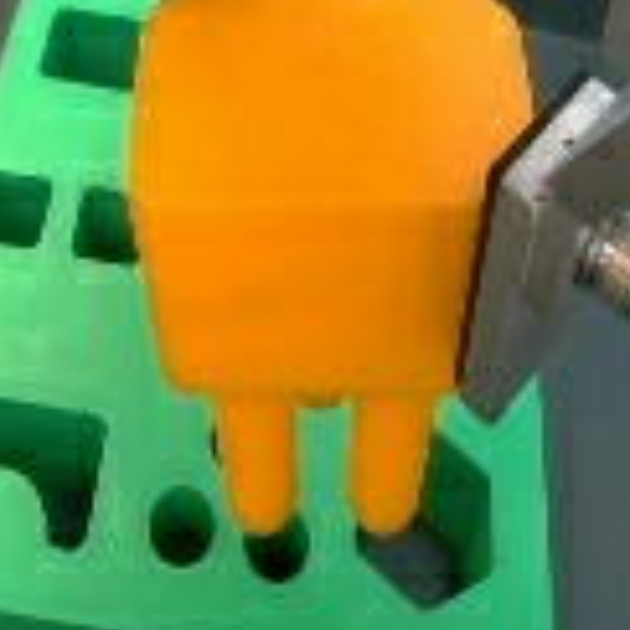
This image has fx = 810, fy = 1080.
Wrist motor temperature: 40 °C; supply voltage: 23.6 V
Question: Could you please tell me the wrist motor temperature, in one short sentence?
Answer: The wrist motor temperature is 40 °C.

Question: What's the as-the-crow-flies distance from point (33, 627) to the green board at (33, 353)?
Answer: 7.4 cm

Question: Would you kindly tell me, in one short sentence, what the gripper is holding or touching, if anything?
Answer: The gripper appears to be holding an orange block-like piece with two rounded prongs.

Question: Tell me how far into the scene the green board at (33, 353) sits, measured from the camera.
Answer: 28.7 cm

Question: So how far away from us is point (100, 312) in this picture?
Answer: 29.7 cm

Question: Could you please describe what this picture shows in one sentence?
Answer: An orange block-like object with two rounded prongs is seen above a green board with variously shaped holes, with a grey metal gripper part against its right side.

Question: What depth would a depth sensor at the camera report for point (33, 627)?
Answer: 25.2 cm

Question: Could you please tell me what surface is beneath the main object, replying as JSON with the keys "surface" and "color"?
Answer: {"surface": "board with variously shaped holes", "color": "green"}

